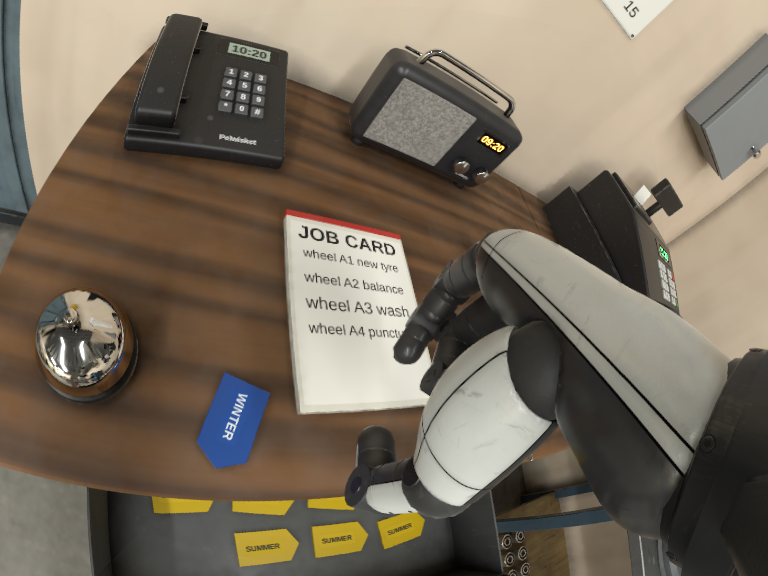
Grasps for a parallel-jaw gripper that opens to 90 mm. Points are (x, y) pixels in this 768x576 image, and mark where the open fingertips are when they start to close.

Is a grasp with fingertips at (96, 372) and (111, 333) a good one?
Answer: No

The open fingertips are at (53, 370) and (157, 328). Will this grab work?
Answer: No

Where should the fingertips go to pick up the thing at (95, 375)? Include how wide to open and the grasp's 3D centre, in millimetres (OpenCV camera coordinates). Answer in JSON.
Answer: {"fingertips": [[37, 378], [135, 317]], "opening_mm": 90, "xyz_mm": [-205, 41, 185]}

